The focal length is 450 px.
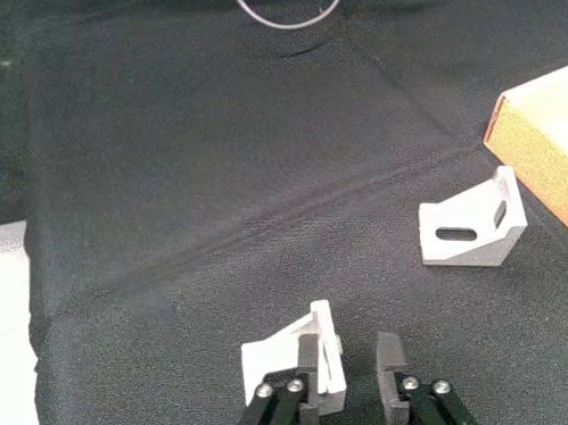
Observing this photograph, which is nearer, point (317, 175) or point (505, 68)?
point (317, 175)

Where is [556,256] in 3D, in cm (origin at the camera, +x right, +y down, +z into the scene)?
(14.2, 2.3, 22.5)

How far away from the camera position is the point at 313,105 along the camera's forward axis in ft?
0.991

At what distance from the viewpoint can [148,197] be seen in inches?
10.48

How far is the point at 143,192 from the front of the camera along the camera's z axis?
0.880 ft

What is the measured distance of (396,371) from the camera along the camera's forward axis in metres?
0.141

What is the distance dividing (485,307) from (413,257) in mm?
42

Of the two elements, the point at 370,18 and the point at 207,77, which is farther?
the point at 370,18

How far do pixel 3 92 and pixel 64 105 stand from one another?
0.742 m

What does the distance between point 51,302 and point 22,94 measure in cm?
17.8

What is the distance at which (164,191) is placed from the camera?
268 millimetres

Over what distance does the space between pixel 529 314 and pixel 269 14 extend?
297mm

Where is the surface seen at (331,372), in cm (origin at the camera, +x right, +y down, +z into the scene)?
(1.6, 5.2, 14.7)

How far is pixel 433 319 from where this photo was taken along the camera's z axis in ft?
0.693

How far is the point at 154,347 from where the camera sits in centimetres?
21.4

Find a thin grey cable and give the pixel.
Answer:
[287,26]

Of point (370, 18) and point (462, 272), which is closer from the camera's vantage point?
point (462, 272)

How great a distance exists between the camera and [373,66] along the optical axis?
0.323 meters
